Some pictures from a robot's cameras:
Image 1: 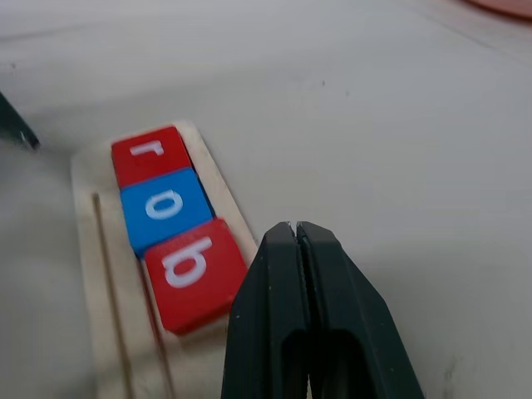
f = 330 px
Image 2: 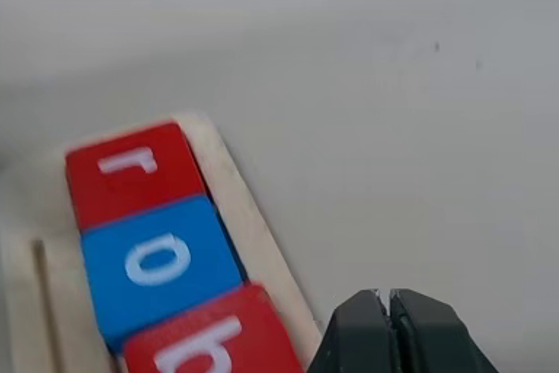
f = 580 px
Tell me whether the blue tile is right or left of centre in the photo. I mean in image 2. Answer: left
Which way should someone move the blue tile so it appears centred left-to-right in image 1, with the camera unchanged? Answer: right
